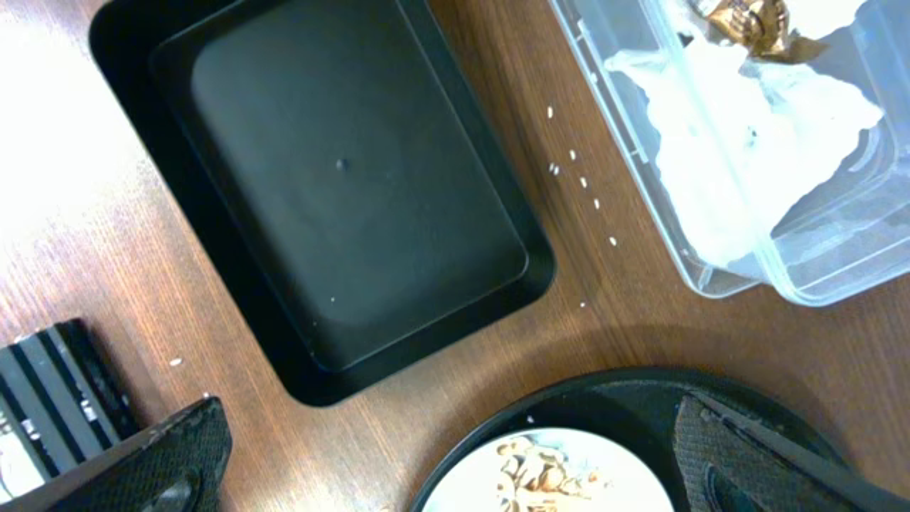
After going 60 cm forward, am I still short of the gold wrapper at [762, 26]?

No.

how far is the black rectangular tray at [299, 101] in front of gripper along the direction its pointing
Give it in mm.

252 mm.

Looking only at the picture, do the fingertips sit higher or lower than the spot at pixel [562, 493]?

Higher.

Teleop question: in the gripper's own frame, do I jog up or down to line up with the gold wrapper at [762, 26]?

Up.

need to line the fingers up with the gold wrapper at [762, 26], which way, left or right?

Right.

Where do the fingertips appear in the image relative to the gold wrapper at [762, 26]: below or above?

Below.

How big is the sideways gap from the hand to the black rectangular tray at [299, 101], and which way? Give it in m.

Left by 0.105 m.

